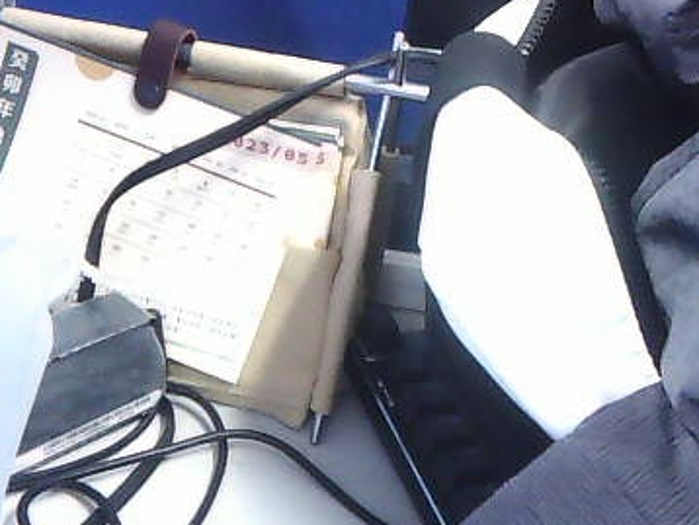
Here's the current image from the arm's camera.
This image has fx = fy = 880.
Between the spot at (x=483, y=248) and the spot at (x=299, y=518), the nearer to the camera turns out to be the spot at (x=483, y=248).
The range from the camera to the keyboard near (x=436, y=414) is 35 cm.
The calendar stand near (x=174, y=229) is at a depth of 39 cm.
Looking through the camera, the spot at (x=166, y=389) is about 40 cm away.
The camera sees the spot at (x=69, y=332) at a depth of 35 cm.
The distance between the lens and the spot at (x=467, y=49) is 34 cm.
